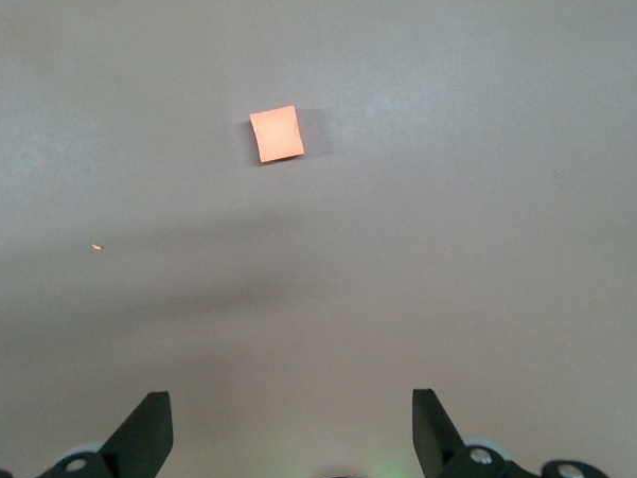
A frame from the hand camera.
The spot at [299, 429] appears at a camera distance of 69.0 cm.
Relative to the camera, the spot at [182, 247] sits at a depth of 62.7 cm.
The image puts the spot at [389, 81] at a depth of 58.6 cm.
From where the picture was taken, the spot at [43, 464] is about 69.6 cm away.
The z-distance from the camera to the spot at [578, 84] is 58.9 cm.
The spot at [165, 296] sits 64.1 cm from the camera.
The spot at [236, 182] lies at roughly 61.1 cm from the camera.
